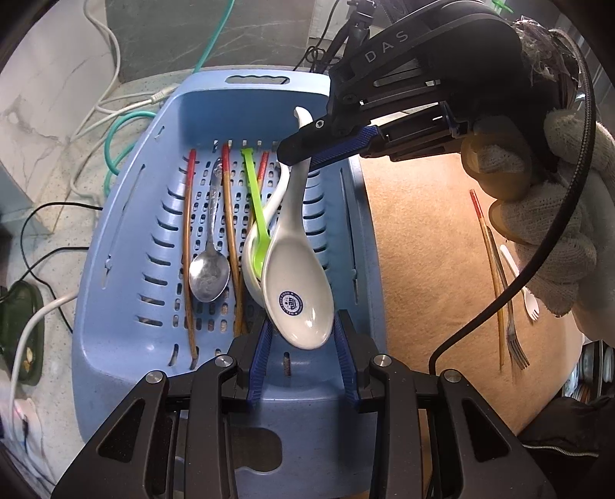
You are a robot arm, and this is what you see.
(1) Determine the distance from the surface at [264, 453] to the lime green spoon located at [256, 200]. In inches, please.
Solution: 7.7 in
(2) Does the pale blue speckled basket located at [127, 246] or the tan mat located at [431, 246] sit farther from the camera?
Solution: the tan mat
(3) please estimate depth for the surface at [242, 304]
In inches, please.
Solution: 7.1 in
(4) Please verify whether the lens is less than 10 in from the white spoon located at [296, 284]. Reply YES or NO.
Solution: YES
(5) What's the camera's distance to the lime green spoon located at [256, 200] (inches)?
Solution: 8.3 in
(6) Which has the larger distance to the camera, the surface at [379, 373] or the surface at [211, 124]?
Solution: the surface at [211, 124]
